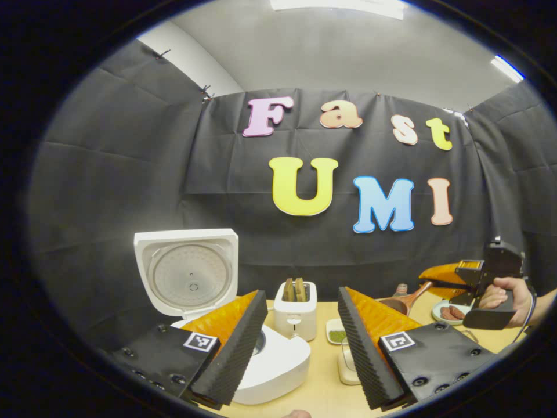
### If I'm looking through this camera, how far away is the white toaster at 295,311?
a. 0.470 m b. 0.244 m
a

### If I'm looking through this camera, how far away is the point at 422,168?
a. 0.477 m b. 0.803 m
b

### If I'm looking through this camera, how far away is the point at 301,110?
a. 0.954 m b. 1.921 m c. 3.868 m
a

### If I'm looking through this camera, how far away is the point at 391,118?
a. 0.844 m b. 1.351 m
a

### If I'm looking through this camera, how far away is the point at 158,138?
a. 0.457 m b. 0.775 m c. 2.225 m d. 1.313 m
b

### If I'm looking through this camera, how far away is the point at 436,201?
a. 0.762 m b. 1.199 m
a

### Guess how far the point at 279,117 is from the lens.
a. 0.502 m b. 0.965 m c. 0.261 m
b

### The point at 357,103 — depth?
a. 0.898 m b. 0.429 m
a

